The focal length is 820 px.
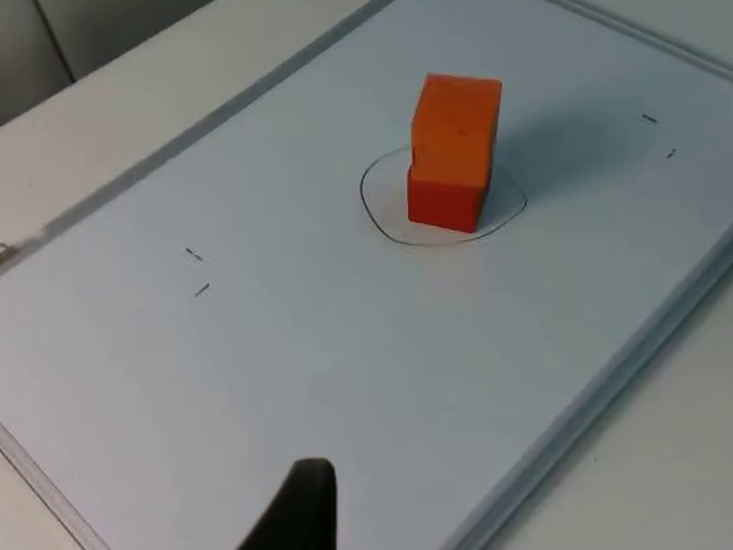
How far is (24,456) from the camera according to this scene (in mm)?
513

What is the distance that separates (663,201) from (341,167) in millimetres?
240

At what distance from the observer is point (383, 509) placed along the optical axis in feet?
1.545

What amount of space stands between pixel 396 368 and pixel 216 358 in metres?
0.119

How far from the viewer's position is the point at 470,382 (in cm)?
51.6

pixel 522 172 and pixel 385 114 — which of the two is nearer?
pixel 522 172

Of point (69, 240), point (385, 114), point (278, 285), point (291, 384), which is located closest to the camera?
point (291, 384)

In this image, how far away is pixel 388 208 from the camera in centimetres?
61.0

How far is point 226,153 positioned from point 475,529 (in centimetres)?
35.7

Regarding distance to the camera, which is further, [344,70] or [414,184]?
[344,70]

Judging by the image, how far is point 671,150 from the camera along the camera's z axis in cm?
62.2

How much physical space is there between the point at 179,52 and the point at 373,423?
0.424 metres

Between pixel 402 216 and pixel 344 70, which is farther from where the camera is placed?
pixel 344 70

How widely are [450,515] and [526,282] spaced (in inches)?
6.80

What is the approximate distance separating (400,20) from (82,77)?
32.2cm

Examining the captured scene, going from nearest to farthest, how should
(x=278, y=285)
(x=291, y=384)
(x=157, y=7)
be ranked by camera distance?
(x=291, y=384)
(x=278, y=285)
(x=157, y=7)

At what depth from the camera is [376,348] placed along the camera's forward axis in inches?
21.14

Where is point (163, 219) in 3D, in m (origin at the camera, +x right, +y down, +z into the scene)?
(-0.153, -0.042, 0.623)

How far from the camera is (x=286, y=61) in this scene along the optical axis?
727 mm

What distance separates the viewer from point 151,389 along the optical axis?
1.749ft

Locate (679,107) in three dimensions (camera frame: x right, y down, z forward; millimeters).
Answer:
(246, -131, 649)

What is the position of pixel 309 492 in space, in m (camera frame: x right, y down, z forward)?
(-0.007, 0.026, 0.099)

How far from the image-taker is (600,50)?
0.700m
